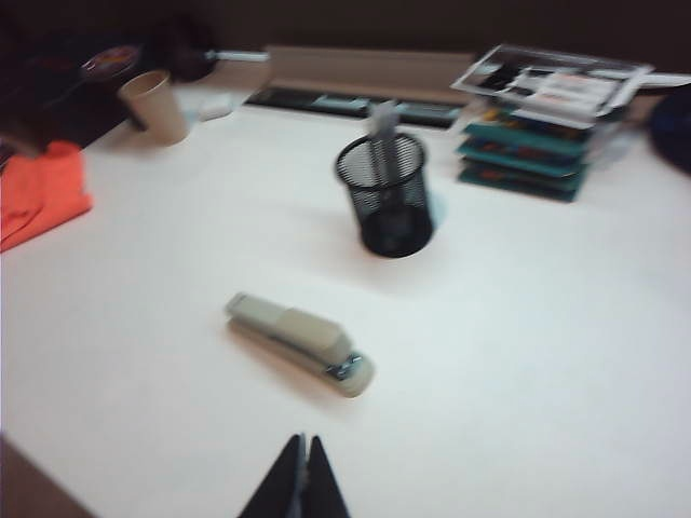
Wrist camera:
Along the tool axis, the stapler @ (300, 337) sits beyond the tool tip by 24.6 cm.
From the hand's current position, the stapler @ (300, 337) is to the left.
